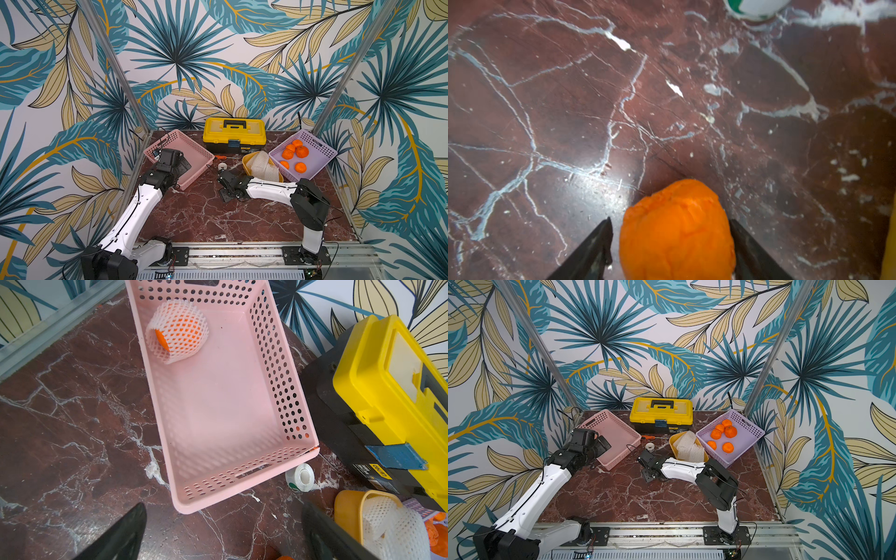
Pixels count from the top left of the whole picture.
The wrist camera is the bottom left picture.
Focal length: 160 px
(1) Operator question: is the pink perforated plastic basket at [242, 486] to the gripper's left in this view?
Solution: no
(2) How far does the camera sit from the pink perforated plastic basket at [242, 486]? No need to be exact.
Solution: The z-distance from the camera to the pink perforated plastic basket at [242, 486] is 22 centimeters.
